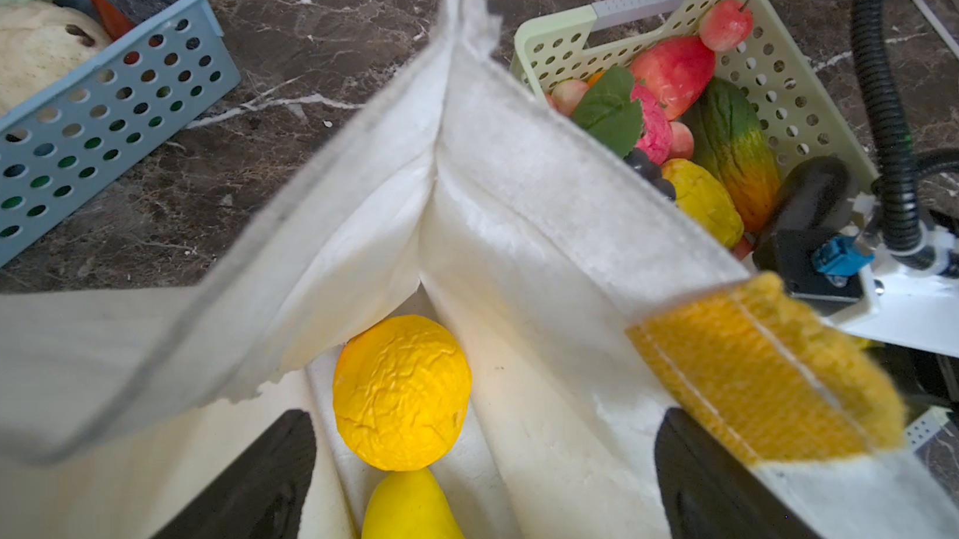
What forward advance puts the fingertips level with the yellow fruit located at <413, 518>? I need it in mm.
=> 49 mm
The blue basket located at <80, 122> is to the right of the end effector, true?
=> no
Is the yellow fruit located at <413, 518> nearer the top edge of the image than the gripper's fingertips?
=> no
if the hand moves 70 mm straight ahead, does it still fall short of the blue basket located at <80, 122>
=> yes
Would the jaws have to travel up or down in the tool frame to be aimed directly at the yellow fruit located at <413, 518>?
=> down
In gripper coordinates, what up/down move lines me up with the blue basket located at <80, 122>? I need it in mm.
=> 35 mm up
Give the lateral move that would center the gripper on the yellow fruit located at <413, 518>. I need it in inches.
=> 1.3 in to the left
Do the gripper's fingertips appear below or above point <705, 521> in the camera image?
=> above
